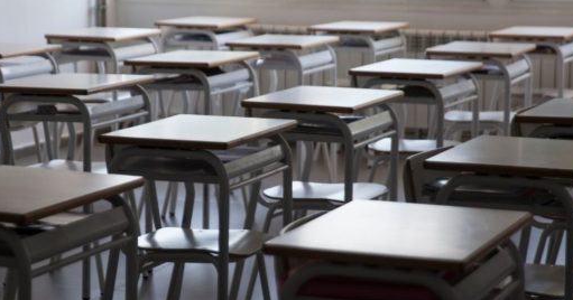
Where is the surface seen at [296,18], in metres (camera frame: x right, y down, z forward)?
(0.07, -0.94, 8.76)

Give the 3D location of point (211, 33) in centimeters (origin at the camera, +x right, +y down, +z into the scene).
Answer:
(-48, -75, 776)

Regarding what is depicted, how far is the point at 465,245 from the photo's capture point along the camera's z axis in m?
2.24

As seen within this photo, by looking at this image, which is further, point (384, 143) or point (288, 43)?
point (288, 43)

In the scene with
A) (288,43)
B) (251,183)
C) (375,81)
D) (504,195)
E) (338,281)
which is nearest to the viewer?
(338,281)

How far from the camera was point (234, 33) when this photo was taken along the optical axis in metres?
8.08

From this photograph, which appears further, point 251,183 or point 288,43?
point 288,43

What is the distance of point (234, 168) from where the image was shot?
3.49 meters

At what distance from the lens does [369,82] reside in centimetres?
535

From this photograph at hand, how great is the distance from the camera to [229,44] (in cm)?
682

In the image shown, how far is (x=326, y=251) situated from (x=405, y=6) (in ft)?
21.1

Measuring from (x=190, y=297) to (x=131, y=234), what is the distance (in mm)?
1879

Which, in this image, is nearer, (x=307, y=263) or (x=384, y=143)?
(x=307, y=263)

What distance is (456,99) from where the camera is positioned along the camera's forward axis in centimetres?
565

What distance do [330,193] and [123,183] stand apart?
174 centimetres

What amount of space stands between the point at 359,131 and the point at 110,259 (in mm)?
1273

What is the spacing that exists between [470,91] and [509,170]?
2795 millimetres

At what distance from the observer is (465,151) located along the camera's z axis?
10.6ft

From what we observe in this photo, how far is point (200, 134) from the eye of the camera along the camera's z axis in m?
3.55

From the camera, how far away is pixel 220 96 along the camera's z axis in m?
7.99

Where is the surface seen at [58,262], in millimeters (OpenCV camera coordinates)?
(-501, 248, 2675)

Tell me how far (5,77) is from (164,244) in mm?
2686

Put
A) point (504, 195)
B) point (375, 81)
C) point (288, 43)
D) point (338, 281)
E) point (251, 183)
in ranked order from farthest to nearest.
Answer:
point (288, 43), point (375, 81), point (251, 183), point (504, 195), point (338, 281)
